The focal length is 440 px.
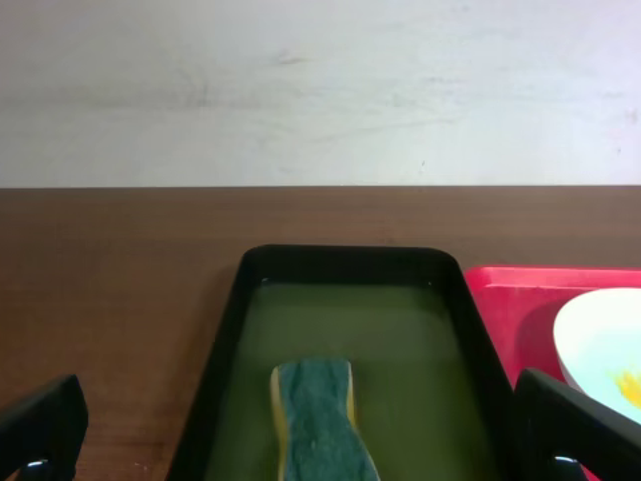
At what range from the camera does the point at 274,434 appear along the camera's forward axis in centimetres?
27.3

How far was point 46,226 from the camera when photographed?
0.522m

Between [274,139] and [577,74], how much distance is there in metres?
0.398

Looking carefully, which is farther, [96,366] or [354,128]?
[354,128]

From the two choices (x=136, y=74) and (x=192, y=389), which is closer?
(x=192, y=389)

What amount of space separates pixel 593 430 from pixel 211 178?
0.599m

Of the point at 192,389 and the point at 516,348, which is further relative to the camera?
the point at 516,348

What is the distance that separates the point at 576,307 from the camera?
35.6 cm

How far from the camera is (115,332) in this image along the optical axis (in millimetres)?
360

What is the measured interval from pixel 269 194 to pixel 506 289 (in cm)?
33.3

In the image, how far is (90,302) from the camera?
394mm

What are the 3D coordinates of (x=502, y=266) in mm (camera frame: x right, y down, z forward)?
(173, 25, 418)

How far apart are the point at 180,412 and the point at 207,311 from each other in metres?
0.107

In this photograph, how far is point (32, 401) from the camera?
0.076 metres

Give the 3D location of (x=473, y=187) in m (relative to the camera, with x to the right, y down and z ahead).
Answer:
(0.217, -0.075, 0.626)

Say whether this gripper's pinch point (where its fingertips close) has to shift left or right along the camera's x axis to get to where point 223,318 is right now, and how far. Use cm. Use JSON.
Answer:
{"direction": "left", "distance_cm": 6.6}

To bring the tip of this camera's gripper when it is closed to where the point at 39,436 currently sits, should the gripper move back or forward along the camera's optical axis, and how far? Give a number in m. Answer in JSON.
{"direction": "back", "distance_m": 0.018}

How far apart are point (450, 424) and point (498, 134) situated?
1.442 ft

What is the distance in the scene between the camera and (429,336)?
0.355 m

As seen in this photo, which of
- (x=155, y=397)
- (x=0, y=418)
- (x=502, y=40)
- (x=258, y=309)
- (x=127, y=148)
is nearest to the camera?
(x=0, y=418)

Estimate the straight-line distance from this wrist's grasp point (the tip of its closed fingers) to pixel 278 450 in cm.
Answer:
19.5

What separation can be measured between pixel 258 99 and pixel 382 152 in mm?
184

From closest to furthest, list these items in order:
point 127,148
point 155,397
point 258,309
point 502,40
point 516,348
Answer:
1. point 155,397
2. point 516,348
3. point 258,309
4. point 502,40
5. point 127,148

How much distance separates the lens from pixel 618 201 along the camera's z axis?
23.23 inches

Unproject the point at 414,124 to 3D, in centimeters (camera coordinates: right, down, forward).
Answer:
(12.6, -15.6, 59.0)

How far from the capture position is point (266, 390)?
0.304 metres

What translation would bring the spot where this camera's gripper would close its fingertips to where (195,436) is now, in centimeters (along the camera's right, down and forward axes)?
(-6.6, 7.7, 14.8)
